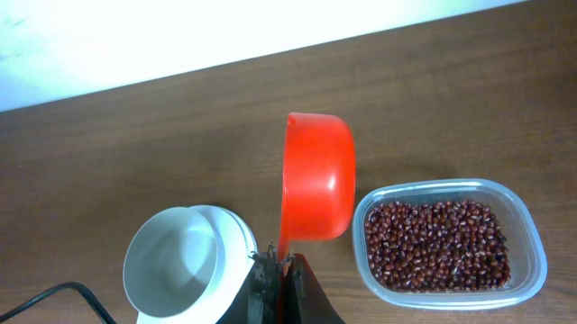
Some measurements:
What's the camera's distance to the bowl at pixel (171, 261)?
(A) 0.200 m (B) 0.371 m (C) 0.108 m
B
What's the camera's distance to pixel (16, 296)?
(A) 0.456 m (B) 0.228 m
A
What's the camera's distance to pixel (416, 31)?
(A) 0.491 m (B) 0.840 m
A
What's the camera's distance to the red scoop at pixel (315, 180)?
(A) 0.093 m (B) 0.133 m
A
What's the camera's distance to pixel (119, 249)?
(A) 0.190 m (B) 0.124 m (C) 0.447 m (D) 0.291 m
C
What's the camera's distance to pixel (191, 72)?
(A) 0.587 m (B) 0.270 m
A
